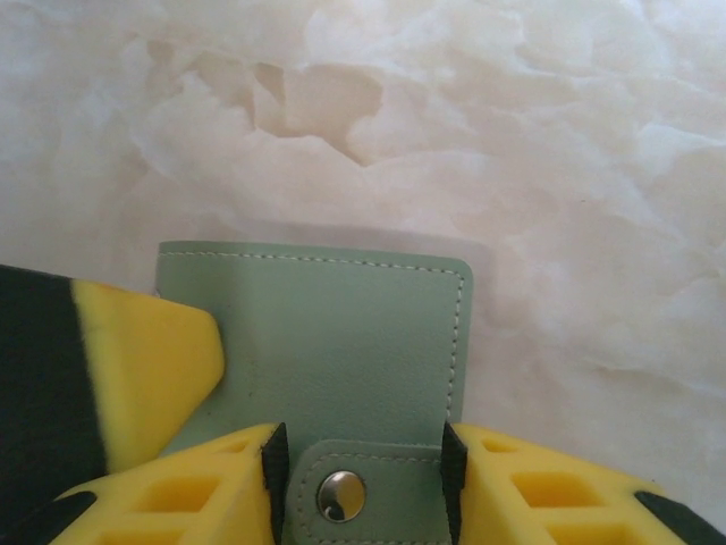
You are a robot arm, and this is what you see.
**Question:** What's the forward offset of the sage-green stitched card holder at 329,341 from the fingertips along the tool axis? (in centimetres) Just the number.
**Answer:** 2

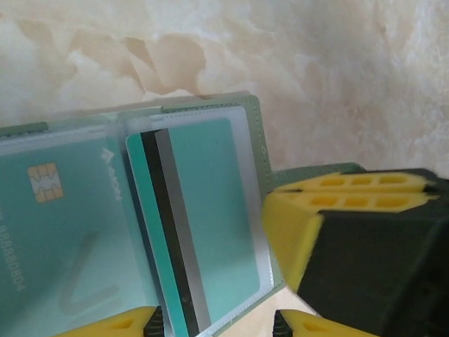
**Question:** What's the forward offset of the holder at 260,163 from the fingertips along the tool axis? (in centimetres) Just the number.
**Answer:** 9

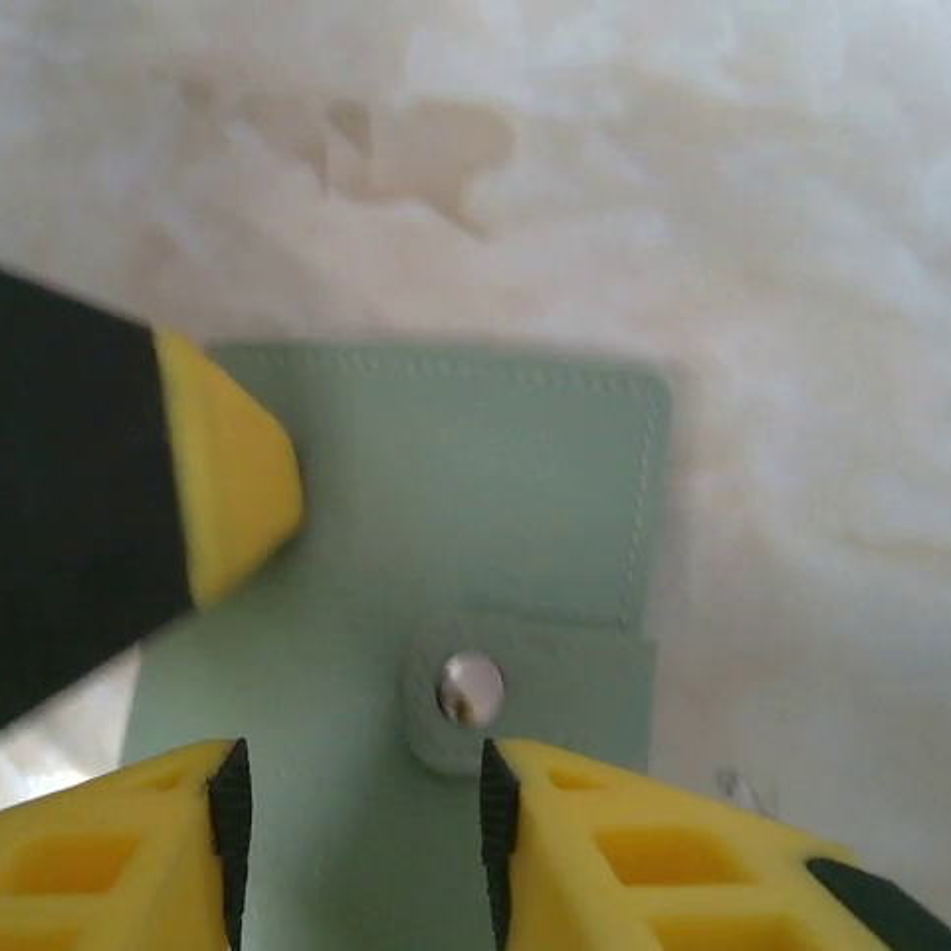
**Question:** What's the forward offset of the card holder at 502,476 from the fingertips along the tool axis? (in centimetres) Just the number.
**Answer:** 5

